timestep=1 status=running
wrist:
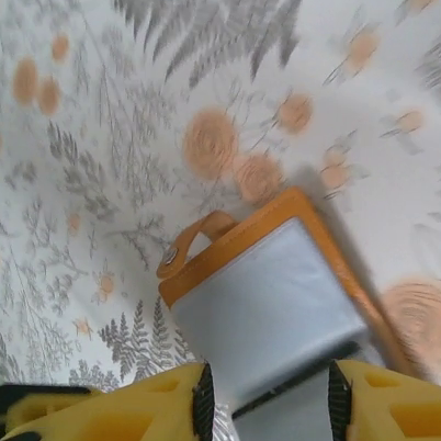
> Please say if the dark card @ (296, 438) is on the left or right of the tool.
Hmm, right.
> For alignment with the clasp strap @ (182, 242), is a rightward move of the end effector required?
no
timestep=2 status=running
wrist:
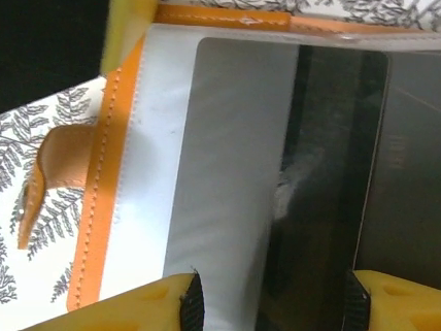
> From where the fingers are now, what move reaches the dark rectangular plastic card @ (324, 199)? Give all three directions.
I'd say 0.5 inches to the right, 0.6 inches up and 0.6 inches forward.
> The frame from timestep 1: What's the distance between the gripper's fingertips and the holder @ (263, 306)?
Around 4.7 inches, I'd say.
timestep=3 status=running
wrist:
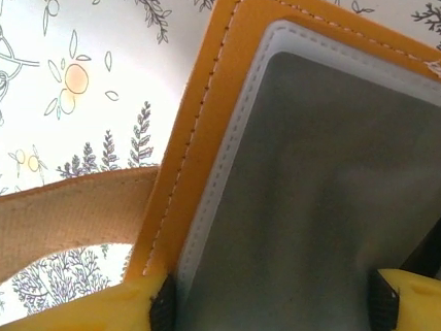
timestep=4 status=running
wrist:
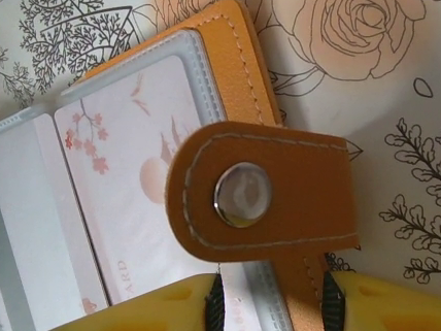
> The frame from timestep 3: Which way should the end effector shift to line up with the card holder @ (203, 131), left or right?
It's left for the card holder @ (203, 131).
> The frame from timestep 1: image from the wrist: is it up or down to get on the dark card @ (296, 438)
Move the hand down.
